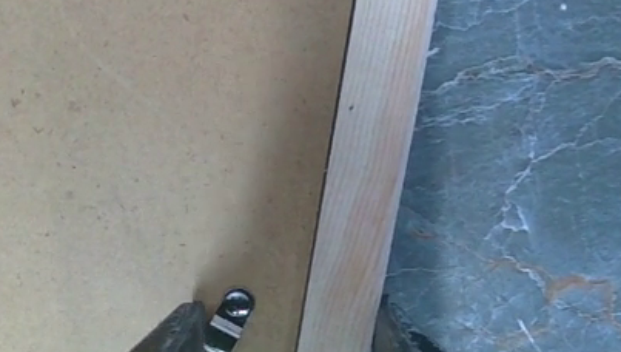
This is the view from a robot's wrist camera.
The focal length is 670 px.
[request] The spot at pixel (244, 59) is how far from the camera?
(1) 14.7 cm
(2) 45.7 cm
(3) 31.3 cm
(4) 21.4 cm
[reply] 1
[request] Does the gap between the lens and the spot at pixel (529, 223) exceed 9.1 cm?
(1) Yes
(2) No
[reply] 1
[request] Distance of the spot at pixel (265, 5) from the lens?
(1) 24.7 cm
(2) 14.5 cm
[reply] 2
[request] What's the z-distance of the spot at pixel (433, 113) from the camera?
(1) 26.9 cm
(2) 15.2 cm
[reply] 2
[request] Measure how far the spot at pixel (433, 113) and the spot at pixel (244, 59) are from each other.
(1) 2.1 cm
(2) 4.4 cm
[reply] 2
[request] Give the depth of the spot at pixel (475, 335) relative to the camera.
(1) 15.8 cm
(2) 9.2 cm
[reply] 1
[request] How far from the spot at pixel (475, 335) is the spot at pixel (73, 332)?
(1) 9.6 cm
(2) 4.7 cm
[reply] 1
